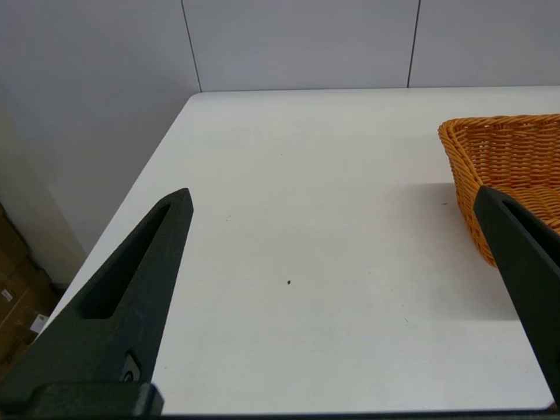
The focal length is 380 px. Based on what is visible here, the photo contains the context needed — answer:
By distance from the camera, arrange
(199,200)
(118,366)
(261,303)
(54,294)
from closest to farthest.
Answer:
(118,366)
(261,303)
(199,200)
(54,294)

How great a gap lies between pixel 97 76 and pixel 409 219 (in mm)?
616

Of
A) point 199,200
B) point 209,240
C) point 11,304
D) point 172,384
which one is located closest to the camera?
point 172,384

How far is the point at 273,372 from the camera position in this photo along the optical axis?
299 millimetres

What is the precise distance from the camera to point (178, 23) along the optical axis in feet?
2.097

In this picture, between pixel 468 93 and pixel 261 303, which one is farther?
pixel 468 93

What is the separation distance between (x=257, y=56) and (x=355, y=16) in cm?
17.9

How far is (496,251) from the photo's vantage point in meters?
0.101

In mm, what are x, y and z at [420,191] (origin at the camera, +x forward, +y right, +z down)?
(459, 177, -23)

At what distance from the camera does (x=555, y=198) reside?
1.348 ft

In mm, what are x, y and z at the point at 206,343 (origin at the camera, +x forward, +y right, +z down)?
(324, -62, 114)

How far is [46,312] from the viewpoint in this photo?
3.895 ft

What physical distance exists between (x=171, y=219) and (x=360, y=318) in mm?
266

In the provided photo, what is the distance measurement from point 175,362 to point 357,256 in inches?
7.71

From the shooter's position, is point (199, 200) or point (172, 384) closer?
point (172, 384)

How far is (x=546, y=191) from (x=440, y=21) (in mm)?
354

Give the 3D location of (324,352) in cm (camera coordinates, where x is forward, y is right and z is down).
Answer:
(30.8, 3.7, 11.8)

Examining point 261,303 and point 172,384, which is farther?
point 261,303

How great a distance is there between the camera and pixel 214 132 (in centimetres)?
59.6

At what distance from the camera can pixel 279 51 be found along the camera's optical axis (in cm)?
65.9

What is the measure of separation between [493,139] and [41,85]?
0.769m

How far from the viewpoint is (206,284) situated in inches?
14.63

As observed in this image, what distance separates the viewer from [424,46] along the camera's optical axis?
64.1 centimetres
